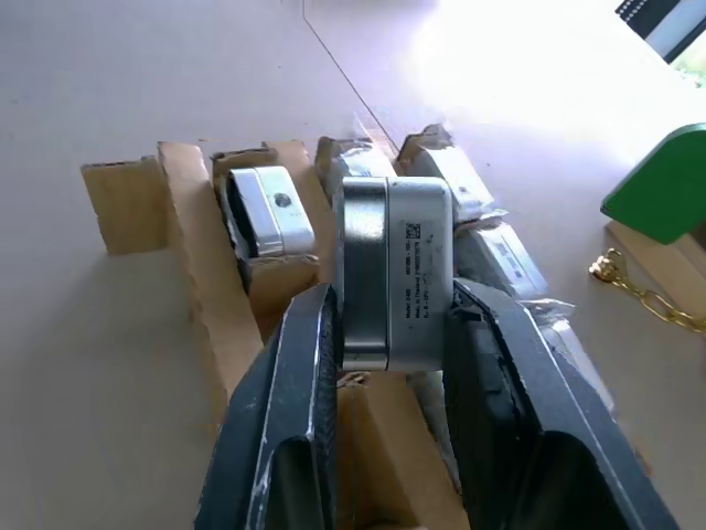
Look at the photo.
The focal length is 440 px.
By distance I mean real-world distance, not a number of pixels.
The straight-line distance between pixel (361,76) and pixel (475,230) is 16.7 centimetres.
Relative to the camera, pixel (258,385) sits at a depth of 6.5 centimetres.
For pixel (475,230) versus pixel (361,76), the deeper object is pixel (361,76).
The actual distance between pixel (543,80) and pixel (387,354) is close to 36.5 centimetres.
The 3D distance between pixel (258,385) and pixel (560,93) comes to 39.4 centimetres.
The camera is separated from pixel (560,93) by 36.7 centimetres.
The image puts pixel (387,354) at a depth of 9.2 centimetres.
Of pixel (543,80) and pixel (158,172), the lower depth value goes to pixel (158,172).
